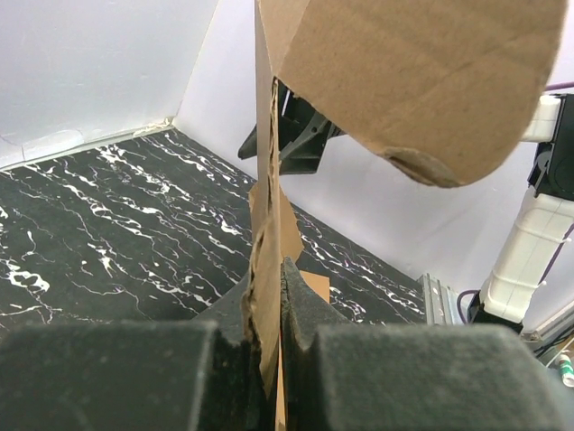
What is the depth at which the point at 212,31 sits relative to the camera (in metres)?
0.816

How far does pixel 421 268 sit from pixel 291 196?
363 millimetres

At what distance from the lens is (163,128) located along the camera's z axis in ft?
2.753

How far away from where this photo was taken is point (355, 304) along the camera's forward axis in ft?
2.074

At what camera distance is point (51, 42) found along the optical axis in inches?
19.44

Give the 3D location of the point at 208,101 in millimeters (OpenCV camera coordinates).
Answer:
(-197, -283, 878)

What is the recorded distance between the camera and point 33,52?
478 mm

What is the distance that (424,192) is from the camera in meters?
0.800

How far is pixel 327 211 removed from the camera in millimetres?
861

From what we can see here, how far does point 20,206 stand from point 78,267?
127 millimetres

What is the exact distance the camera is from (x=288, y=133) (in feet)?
1.522

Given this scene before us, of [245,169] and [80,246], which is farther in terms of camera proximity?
[245,169]

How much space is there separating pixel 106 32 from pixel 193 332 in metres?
0.686

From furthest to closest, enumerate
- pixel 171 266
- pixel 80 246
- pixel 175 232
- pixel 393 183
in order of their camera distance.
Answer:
1. pixel 393 183
2. pixel 175 232
3. pixel 171 266
4. pixel 80 246

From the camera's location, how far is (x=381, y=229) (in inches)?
33.75

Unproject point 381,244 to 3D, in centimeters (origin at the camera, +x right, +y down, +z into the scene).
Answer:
(22.9, 7.0, 86.4)

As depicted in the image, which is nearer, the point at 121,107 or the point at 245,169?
the point at 121,107

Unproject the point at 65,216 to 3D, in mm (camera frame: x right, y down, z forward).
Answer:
(-305, 1, 476)

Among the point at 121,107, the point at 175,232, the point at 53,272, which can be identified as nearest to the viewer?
the point at 53,272

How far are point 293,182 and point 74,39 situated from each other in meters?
0.522

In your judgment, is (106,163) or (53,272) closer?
(53,272)

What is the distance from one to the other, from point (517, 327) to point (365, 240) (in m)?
0.382

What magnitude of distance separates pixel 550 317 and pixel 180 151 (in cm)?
91.1
